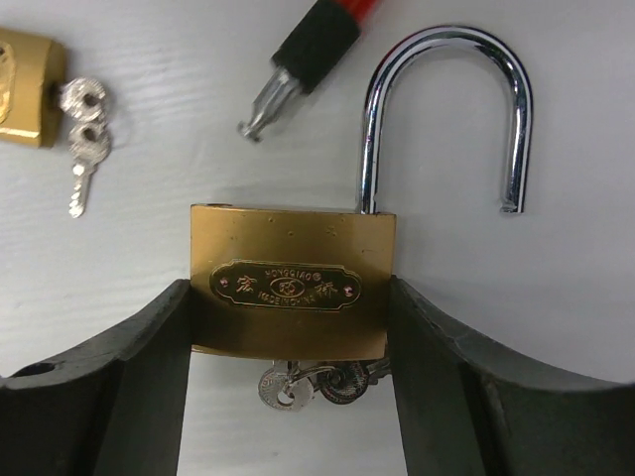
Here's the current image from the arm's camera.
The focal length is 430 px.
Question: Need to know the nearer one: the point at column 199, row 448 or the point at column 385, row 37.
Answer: the point at column 385, row 37

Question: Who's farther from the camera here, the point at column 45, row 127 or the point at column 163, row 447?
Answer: the point at column 45, row 127

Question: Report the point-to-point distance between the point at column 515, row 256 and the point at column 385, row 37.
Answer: approx. 8.7 centimeters

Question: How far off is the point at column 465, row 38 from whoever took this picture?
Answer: approx. 14.0 centimeters

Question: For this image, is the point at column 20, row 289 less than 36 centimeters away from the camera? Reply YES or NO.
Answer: YES

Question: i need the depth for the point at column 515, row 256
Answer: approx. 15.3 centimeters

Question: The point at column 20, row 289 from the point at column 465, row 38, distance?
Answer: approx. 18.4 centimeters

